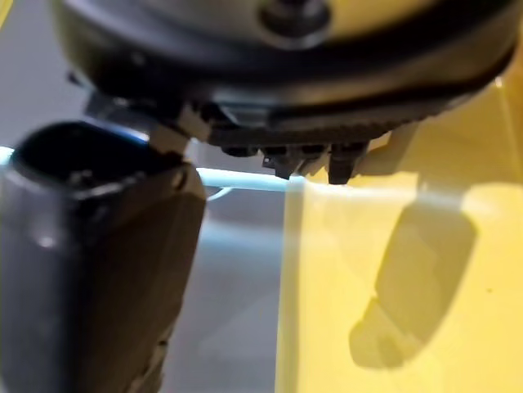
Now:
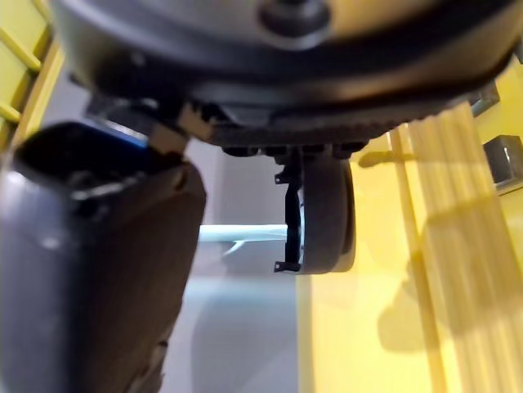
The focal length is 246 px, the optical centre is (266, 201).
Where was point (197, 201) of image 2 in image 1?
on the gripper
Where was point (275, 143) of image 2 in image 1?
on the gripper
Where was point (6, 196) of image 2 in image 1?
moved
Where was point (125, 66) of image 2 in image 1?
on the gripper
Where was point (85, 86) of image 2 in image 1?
on the gripper
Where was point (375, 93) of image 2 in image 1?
on the gripper
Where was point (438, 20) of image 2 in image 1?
on the gripper
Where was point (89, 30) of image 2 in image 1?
on the gripper
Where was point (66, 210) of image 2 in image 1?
on the gripper
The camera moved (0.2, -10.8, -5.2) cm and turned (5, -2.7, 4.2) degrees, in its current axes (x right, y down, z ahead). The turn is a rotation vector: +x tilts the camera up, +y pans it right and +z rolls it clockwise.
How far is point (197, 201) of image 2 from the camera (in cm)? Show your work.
Match in image 1: it moves with the camera, so can't triangulate
Estimated depth ≈ 6.2 cm
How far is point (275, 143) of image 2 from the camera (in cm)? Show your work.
Match in image 1: it moves with the camera, so can't triangulate
Estimated depth ≈ 7.5 cm
